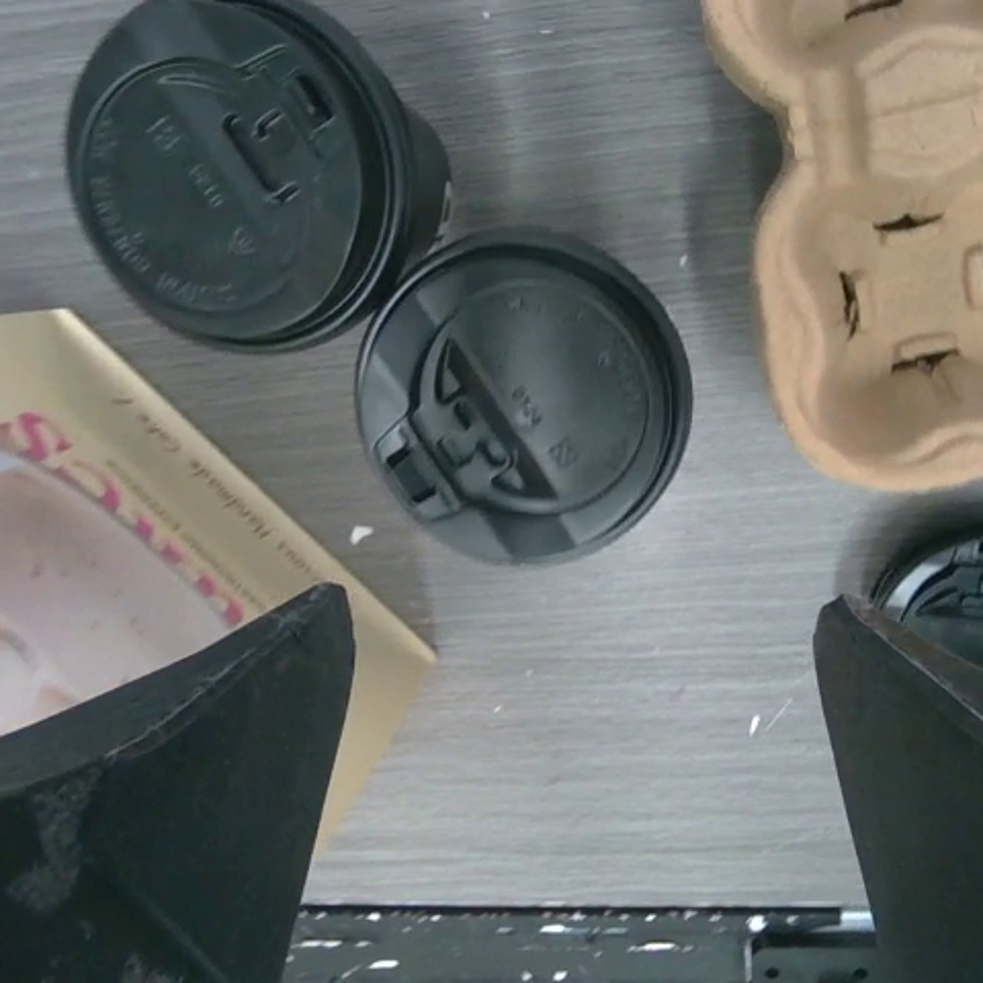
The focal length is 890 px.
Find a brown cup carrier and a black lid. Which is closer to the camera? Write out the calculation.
Brown cup carrier: pixel (951, 250), depth ≈ 28.4 cm
Black lid: pixel (238, 168), depth ≈ 21.6 cm
Comparison: 21.6 < 28.4
Closer to the camera: black lid
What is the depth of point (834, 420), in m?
0.273
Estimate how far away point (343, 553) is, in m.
0.375
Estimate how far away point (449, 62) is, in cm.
31.2
